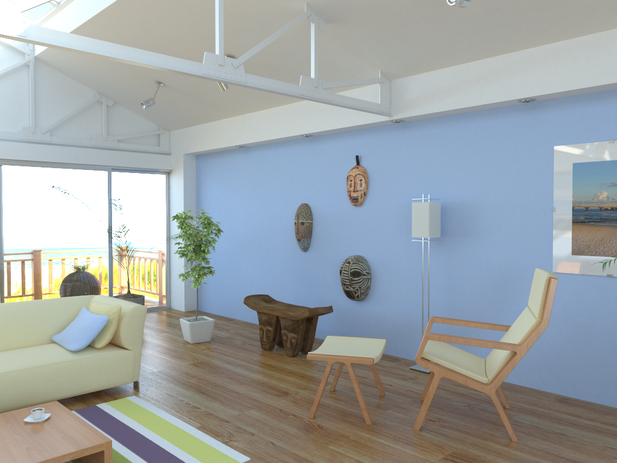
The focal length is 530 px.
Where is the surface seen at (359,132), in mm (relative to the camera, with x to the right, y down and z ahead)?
(510, -987, 5351)

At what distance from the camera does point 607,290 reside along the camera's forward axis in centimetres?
374

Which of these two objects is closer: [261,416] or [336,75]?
[261,416]

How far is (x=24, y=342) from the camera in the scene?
4.10 metres

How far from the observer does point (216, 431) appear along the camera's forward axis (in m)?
3.31

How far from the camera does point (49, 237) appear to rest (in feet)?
21.6

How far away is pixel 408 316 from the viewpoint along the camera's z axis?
497 centimetres

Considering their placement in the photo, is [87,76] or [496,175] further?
[87,76]

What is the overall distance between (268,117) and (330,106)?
0.98 meters

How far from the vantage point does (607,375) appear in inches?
148

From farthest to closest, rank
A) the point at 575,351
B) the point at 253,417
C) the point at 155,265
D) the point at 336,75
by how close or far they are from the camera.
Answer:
the point at 155,265 → the point at 336,75 → the point at 575,351 → the point at 253,417

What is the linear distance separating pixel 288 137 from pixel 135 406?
10.8ft

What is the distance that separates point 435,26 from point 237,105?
112 inches

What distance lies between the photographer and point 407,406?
12.3 ft

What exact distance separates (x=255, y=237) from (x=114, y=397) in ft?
9.89

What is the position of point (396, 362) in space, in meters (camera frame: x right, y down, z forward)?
(0.80, 1.19, 4.88)

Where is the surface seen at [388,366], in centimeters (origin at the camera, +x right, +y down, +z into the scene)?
(71, 120, 473)

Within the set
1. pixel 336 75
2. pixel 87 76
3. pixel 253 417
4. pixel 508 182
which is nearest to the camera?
pixel 253 417

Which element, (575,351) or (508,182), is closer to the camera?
(575,351)

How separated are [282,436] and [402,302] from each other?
2.14 m

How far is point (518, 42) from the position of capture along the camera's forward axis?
386cm

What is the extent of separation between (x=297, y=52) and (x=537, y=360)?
325 cm

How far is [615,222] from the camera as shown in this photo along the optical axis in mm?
3681
